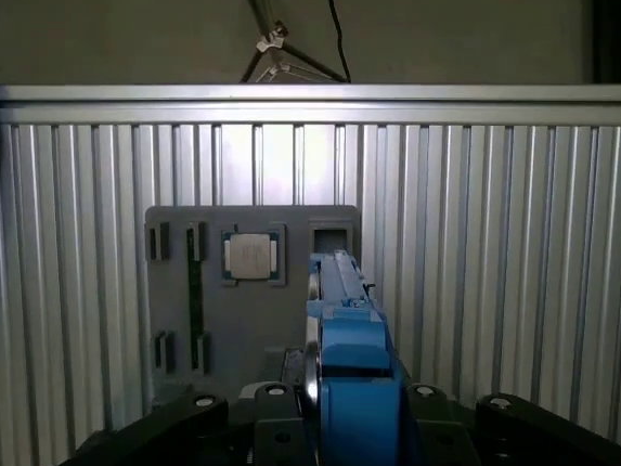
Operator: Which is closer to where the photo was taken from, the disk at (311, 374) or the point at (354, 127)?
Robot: The disk at (311, 374).
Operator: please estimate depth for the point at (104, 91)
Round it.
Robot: About 41 cm.
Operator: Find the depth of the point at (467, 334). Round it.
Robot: About 42 cm.
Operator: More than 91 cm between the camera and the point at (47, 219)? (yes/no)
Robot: No.
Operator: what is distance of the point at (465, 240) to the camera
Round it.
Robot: About 42 cm.
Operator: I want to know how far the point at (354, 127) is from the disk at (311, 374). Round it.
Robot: About 32 cm.
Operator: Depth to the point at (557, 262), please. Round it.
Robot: About 41 cm.
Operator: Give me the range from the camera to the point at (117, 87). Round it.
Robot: About 40 cm.
